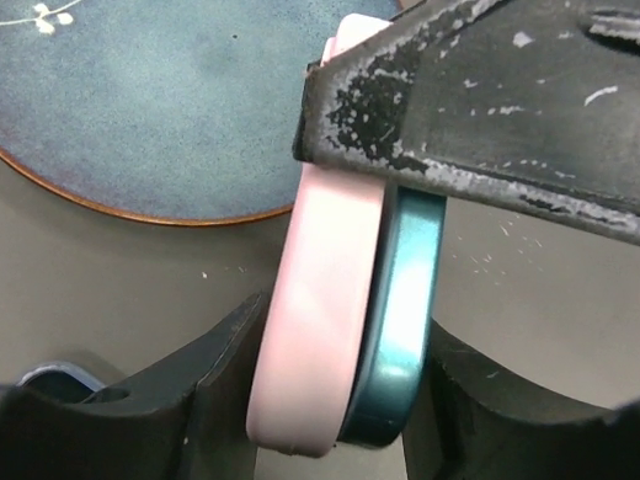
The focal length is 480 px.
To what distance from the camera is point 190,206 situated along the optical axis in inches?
7.58

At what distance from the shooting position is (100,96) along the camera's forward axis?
21.6 cm

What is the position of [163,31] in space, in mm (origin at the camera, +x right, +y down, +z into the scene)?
(-77, -102, 237)

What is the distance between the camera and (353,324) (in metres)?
0.07

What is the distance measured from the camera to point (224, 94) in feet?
0.76

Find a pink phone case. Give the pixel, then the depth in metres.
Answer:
[320,282], 0.067 metres

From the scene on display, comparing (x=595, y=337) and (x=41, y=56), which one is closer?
(x=41, y=56)

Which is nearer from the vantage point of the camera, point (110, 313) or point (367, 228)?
point (367, 228)

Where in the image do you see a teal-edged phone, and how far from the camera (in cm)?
[400, 305], 6.7 cm

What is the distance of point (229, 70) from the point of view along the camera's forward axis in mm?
236

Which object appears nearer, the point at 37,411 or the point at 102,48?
the point at 37,411

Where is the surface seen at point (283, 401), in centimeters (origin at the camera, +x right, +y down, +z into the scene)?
(-0.5, 2.4, 7.0)

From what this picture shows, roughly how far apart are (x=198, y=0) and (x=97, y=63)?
6.3 cm

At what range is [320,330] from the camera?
6.8cm

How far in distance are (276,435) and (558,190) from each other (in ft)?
0.17

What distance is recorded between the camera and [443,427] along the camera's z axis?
8.0cm

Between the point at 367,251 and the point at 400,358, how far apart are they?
1.6cm

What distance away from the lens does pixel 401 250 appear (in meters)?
0.07

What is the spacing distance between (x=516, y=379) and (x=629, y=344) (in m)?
0.20
